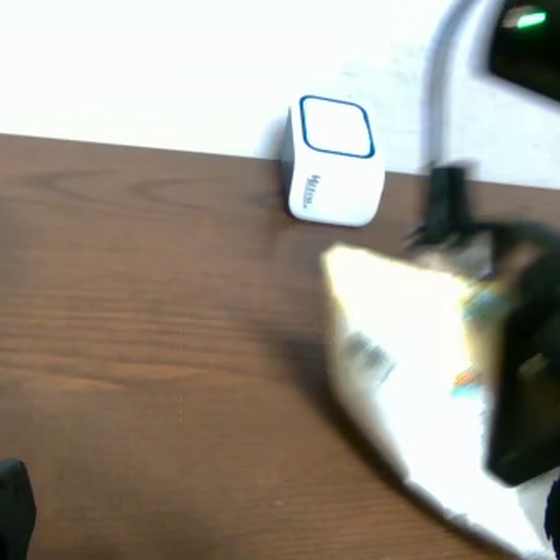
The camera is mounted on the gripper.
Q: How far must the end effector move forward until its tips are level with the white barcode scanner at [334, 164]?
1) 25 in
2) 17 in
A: 2
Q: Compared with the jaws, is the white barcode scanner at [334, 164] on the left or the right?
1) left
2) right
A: 2
